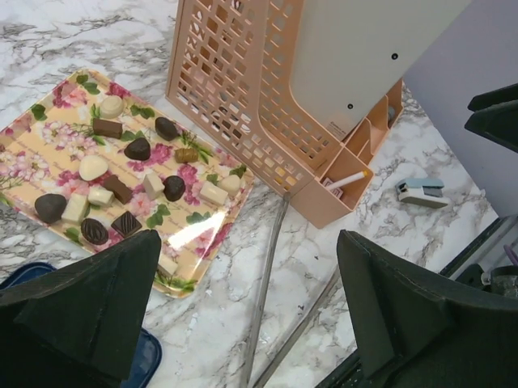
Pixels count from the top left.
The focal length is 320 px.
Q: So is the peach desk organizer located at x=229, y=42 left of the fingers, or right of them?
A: I'd say left.
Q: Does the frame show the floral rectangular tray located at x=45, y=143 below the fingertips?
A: No.
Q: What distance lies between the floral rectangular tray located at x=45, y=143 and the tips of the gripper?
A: Distance is 37.7cm.
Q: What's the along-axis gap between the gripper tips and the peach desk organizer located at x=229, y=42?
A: It's 27.7cm.
